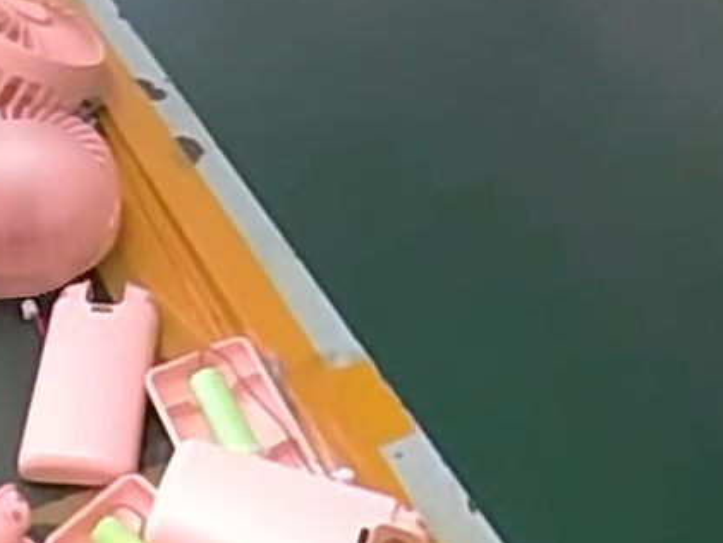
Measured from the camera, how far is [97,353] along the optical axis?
0.494 m

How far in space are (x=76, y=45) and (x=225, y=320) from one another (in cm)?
15.9

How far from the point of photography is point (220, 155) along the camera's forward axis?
22.35 inches

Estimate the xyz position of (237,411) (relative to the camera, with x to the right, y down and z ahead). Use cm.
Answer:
(-4.9, 5.5, 48.0)

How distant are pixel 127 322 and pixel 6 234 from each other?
0.062 meters

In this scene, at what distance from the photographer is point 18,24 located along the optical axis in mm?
545

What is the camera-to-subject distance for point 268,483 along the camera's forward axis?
1.432ft

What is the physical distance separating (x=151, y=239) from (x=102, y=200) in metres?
0.056

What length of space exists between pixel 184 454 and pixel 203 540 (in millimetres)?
35

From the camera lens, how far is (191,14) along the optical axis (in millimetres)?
1103

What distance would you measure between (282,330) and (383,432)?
0.203 ft

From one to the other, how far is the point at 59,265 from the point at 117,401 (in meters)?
0.062

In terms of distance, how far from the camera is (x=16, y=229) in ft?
1.615

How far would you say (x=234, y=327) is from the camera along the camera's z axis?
508 mm

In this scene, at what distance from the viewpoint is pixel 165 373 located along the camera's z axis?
0.483 m

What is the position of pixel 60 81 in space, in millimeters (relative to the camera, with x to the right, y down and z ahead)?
(-138, -87, 548)

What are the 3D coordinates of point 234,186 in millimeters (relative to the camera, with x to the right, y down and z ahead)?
(-59, -39, 560)

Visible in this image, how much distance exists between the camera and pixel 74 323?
497 mm
